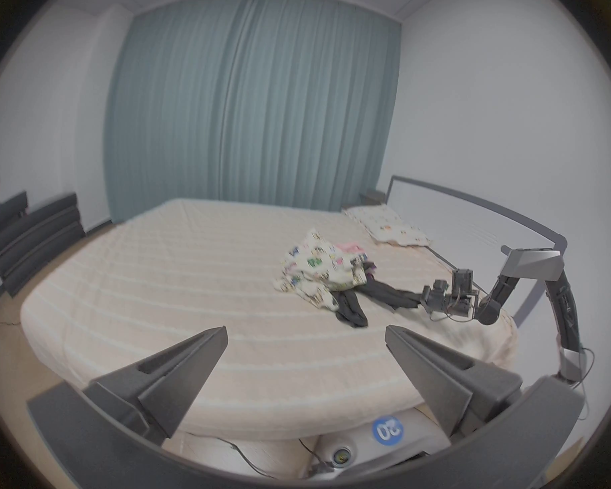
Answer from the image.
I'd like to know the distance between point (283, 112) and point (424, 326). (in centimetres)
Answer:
Looks like 189.3 centimetres.
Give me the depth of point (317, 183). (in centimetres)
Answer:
It's about 178.0 centimetres away.
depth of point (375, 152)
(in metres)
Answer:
That's 1.702 metres.
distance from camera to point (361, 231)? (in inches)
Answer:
I'd say 47.3 inches.
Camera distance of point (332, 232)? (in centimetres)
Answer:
That's 110.9 centimetres.
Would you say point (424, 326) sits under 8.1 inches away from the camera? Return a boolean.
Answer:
false
